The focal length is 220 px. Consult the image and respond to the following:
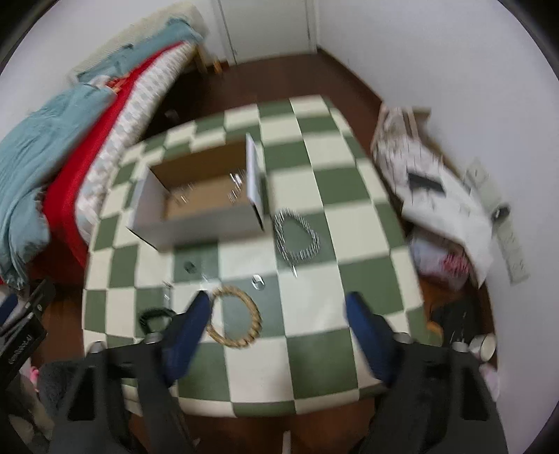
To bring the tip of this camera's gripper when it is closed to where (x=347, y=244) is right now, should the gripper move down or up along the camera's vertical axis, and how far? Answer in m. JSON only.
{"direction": "up", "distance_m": 0.028}

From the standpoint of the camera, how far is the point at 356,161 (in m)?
0.333

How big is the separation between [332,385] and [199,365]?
16.5 cm

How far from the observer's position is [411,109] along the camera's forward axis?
578 mm

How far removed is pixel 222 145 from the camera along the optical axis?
295 millimetres

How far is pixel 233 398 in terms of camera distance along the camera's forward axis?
0.205m

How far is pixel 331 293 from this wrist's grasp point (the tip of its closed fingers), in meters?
0.140

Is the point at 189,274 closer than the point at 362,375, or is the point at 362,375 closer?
the point at 362,375

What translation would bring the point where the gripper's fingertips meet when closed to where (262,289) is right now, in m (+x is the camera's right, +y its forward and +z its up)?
(-0.020, 0.133, -0.028)

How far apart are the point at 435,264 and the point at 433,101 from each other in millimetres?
676

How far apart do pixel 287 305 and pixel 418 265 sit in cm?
59.1

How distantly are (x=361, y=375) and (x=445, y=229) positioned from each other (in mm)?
484

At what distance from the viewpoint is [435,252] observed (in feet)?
1.808

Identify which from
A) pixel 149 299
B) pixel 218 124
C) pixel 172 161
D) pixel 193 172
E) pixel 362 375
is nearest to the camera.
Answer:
pixel 362 375

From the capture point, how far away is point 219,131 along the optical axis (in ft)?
1.351

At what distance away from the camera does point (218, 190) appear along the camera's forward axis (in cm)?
33.6

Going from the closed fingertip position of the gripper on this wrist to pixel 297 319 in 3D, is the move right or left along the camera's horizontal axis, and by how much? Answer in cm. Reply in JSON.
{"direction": "right", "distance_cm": 2.2}

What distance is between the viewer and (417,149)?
659 millimetres

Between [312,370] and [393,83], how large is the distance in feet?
4.226

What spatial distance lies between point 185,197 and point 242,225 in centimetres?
13.8

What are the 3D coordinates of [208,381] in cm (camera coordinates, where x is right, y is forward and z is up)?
(-8.8, 21.6, -18.1)

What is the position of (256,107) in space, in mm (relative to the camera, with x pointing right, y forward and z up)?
(-49, 437, 303)

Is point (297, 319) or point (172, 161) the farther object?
point (172, 161)

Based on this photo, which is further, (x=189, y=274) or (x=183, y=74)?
(x=183, y=74)

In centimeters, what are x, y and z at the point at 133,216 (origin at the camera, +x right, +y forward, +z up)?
(-20.4, 25.4, 3.0)

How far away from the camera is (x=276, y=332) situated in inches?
9.36

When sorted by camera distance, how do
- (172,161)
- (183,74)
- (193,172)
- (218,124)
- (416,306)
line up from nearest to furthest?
(416,306) → (172,161) → (193,172) → (218,124) → (183,74)
